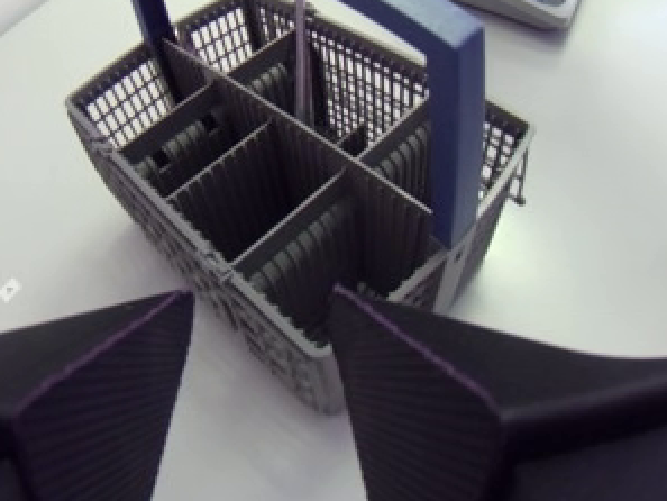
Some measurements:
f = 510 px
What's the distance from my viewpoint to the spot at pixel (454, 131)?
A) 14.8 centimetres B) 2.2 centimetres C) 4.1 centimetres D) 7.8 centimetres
A
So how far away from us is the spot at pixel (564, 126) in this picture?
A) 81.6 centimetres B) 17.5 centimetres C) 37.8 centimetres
C
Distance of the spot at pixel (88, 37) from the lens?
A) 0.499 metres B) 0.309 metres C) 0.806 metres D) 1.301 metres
A
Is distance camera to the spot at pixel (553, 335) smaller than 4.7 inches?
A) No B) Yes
A
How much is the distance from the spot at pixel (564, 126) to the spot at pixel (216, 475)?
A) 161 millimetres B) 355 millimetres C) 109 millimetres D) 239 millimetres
B
